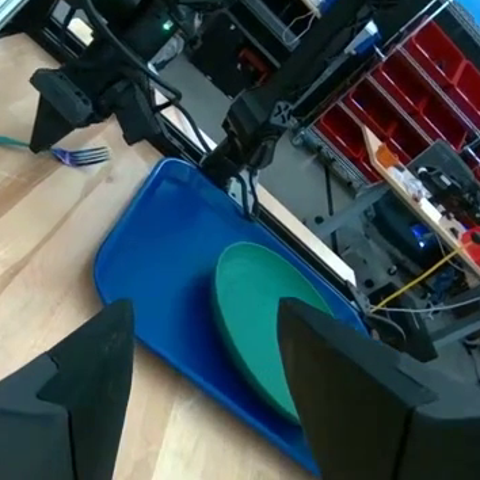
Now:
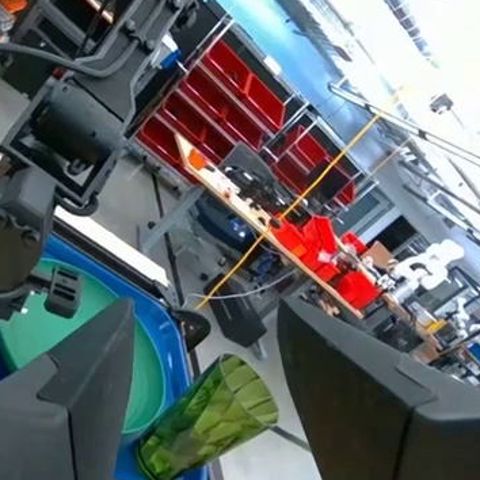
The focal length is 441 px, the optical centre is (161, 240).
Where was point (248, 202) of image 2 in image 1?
[440, 210]
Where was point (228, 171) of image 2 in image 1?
[421, 172]
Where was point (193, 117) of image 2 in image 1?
[382, 108]
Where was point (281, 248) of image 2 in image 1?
[474, 268]
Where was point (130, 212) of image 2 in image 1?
[299, 203]
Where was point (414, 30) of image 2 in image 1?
out of view
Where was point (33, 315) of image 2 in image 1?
[244, 295]
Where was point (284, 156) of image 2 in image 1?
out of view
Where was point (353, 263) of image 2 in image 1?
out of view
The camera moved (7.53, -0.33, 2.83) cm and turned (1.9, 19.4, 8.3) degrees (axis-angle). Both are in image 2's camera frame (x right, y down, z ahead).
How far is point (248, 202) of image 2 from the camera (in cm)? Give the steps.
Same point in image 1: (440, 210)
Lens distortion: small
With the camera's turn undone = (440, 210) rotated by (-1.9, -19.4, -8.3) degrees = (257, 203)
Parallax in x = 257 - 248 = 9 px, too small to triangulate
Estimated depth ≈ 276.8 cm
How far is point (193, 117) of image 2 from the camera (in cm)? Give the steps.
Same point in image 1: (382, 108)
Lens distortion: small
With the camera's turn undone = (382, 108) rotated by (-1.9, -19.4, -8.3) degrees = (199, 118)
Parallax in x = 199 - 193 = 6 px, too small to triangulate
Estimated depth ≈ 400.1 cm
